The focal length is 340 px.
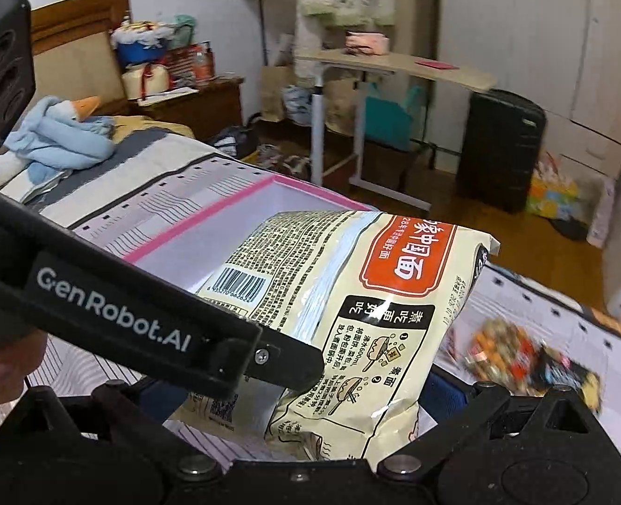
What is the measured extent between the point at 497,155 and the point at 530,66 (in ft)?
1.610

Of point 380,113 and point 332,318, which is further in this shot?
point 380,113

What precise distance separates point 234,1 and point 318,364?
1997mm

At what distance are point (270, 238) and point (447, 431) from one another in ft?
0.419

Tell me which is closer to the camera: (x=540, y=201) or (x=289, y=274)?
(x=289, y=274)

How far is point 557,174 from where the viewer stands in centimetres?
134.3

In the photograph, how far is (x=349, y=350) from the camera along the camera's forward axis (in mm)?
122

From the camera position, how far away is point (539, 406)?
68mm

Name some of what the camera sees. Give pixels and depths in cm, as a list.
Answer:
- black suitcase [500, 148]: 131.6 cm
- blurred snack bag [523, 358]: 35.0 cm
- blue plush toy [56, 138]: 77.6 cm

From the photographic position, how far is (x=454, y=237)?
14.9 cm

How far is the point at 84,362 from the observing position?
0.376 meters

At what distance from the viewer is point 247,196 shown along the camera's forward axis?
518 millimetres

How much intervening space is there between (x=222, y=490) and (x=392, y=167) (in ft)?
5.447

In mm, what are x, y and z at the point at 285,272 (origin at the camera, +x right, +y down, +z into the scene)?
(-11, 9, 155)

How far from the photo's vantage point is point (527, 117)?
1160 millimetres

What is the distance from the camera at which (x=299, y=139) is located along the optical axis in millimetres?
1934

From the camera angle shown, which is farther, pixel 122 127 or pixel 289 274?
pixel 122 127

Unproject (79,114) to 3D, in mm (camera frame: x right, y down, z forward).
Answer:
(-724, -461, 867)
